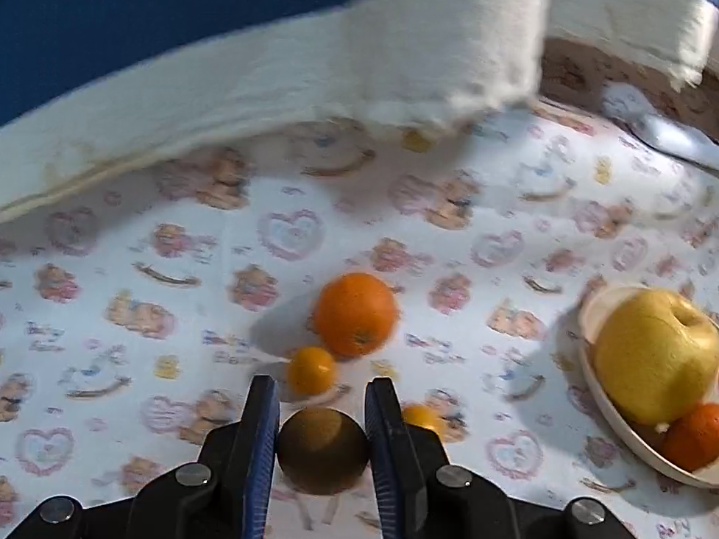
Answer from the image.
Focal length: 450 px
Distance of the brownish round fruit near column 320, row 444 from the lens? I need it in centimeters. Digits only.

11

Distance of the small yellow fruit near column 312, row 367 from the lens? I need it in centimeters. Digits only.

24

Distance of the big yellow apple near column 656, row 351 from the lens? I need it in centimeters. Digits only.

20

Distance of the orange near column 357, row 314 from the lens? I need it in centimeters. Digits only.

25

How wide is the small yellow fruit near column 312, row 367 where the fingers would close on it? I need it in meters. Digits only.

0.03

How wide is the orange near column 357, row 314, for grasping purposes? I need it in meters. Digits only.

0.05

